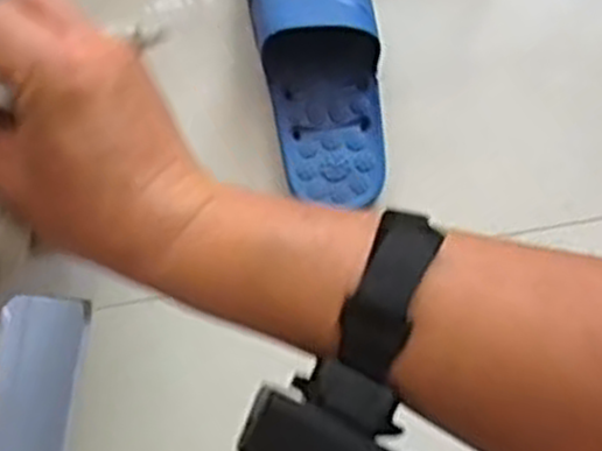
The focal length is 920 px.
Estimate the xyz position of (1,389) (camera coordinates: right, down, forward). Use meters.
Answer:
(-0.229, 0.124, 0.723)

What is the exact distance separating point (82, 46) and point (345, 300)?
149mm

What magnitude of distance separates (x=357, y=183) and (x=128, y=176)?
38.1 centimetres

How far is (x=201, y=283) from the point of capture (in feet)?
1.23

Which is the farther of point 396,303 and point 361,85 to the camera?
point 361,85

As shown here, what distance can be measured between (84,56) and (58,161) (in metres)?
0.04

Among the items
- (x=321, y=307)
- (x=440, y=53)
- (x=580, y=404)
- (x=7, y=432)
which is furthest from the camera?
(x=440, y=53)

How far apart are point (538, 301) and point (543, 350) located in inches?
0.68

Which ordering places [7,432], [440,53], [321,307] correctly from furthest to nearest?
[440,53] > [7,432] > [321,307]

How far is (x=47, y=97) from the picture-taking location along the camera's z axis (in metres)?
0.36

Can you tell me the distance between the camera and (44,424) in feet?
2.39

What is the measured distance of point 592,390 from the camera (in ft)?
1.07

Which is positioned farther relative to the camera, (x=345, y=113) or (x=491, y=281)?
(x=345, y=113)

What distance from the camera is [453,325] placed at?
0.35 meters

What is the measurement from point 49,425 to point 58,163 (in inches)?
16.04

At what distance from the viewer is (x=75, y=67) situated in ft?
1.19

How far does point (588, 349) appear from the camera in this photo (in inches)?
12.84

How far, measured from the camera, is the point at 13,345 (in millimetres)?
728

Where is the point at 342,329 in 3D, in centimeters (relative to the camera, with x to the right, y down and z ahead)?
(1.6, 3.9, 35.8)

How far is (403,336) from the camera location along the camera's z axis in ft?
1.15

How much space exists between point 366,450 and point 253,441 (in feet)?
0.14

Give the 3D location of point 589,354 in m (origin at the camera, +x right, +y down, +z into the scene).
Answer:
(0.100, 0.044, 0.326)

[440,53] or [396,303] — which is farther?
[440,53]
